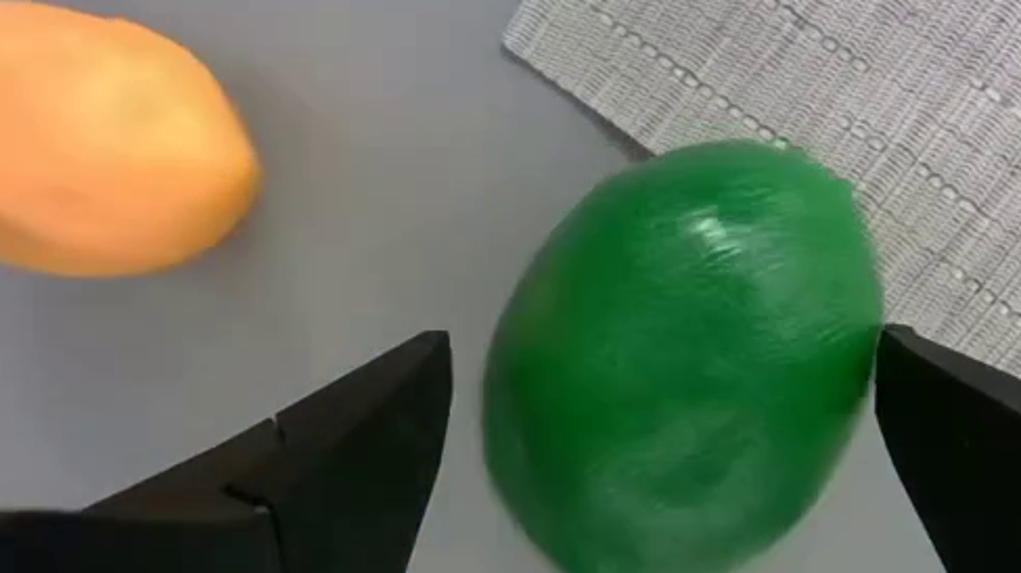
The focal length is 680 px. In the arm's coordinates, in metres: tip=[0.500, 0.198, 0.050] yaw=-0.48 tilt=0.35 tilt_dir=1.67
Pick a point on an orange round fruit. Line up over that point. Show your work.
Orange round fruit: at (103, 162)
Where the gripper would land: (678, 366)
Offset right in the image ≈ -0.111 m
Offset up in the image ≈ 0.034 m
Image right, in the arm's axes = (cos(yaw), sin(yaw)) = (cos(-0.48), sin(-0.48)) = (0.887, -0.462)
Image up, in the arm's axes = (-sin(yaw), cos(yaw)) = (0.462, 0.887)
Move = offset right · image right + offset up · image up = -0.111 · (0.887, -0.462) + 0.034 · (0.462, 0.887) = (-0.083, 0.081) m
Target = tip + move = (0.500, 0.198) + (-0.083, 0.081) = (0.417, 0.279) m
Distance to move = √((-0.083)² + 0.081²) = 0.116 m
Already lined up (within 0.02 m)? 0.116 ≥ 0.02, so no
